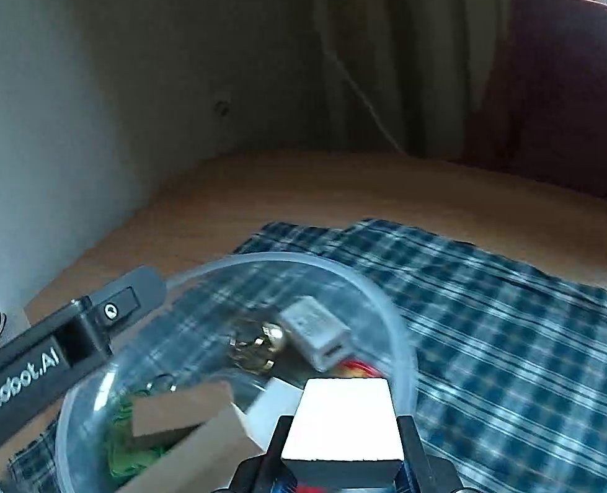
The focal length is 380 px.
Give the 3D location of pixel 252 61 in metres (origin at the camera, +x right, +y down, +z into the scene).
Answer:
(-0.099, -0.340, 0.633)

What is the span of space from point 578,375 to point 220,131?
0.624 metres

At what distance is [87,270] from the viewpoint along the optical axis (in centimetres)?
45.0

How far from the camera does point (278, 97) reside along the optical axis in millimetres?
694

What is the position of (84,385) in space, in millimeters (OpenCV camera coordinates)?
(-156, 87, 223)

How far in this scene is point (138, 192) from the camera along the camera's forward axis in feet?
1.854

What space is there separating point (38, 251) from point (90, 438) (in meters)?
0.374

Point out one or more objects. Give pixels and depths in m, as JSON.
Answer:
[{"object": "plaid cloth", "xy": [564, 386], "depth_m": 0.169}]

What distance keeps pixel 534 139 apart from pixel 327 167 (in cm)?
28.3

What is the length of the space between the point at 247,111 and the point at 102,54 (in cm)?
28.4

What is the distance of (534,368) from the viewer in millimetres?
185

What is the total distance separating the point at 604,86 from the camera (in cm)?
32.3

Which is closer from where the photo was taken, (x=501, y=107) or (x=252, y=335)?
(x=252, y=335)

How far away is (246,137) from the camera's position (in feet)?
2.222

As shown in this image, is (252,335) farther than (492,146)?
No

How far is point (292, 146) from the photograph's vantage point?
745 millimetres

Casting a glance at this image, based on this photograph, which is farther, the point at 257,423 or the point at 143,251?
the point at 143,251

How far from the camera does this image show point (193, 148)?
0.615 meters
